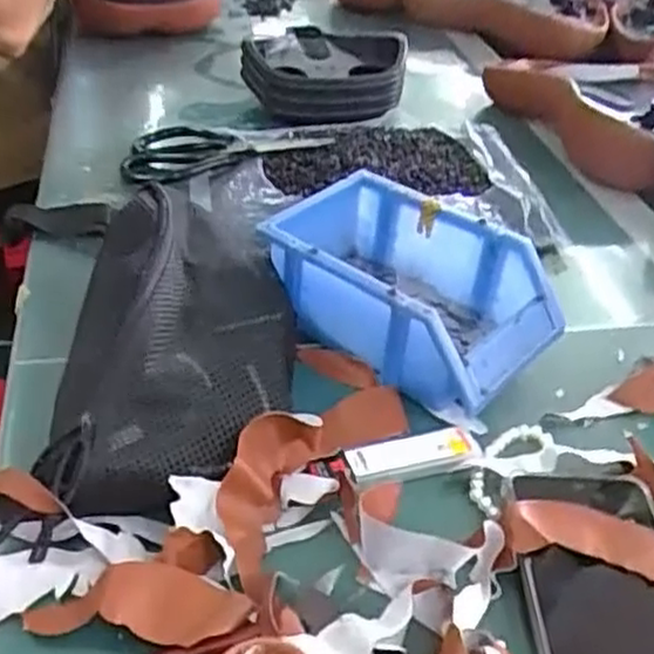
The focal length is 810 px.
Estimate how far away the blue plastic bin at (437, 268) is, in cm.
54.5
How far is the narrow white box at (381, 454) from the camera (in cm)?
46.2
